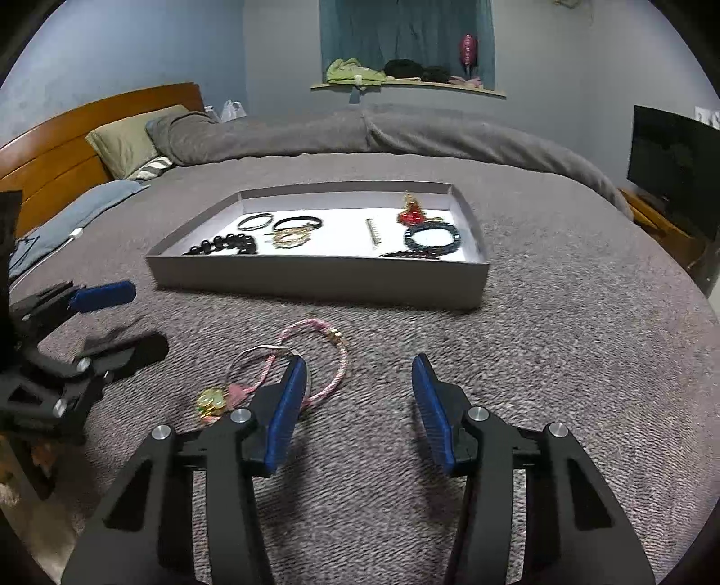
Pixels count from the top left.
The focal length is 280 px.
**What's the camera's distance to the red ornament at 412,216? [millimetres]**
Approximately 287 millimetres.

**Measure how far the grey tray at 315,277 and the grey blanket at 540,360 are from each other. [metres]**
Around 0.153 metres.

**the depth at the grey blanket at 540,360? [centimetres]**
Depth: 13.6 centimetres.

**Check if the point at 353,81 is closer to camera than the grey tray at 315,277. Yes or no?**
No.

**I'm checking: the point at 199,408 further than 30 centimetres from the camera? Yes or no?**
No.

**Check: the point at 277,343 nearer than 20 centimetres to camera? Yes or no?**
Yes.

